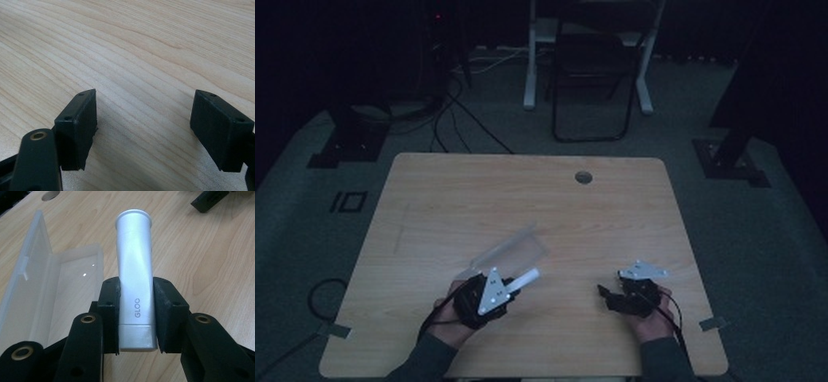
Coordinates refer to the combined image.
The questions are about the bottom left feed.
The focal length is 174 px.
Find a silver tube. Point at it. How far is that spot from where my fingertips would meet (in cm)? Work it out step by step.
Where the fingertips would meet: at (134, 297), depth ~ 11.4 cm
Silver tube: at (134, 270), depth ~ 10.0 cm
Ahead = object depth - fingertip depth = 10.0 - 11.4 = -1.4 cm
Right of the fingertips ~ -0.1 cm
Down from the fingertips ~ -1.6 cm
Distance = sqrt(ahead**2 + right**2 + down**2) = sqrt((-1.4)**2 + (-0.1)**2 + (-1.6)**2) = 2.1 cm
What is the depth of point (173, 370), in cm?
15.0
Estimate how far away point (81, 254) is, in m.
0.26
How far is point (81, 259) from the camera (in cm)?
25.7
